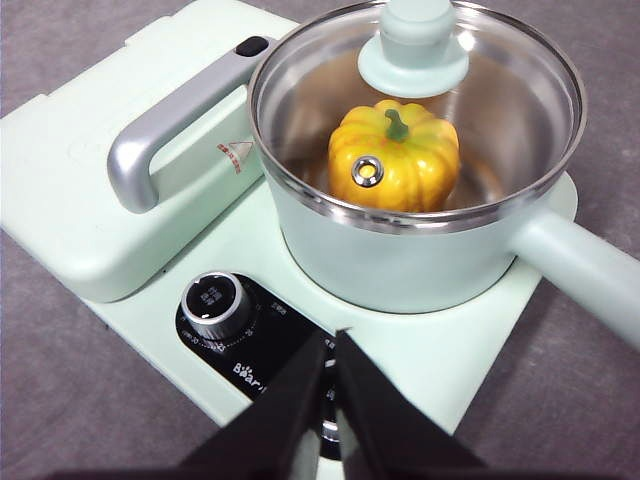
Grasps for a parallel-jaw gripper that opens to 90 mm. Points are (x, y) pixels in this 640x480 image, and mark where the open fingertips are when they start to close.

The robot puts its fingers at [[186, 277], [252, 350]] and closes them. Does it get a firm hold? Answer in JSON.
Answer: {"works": true}

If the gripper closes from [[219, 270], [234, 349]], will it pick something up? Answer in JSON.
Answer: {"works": true}

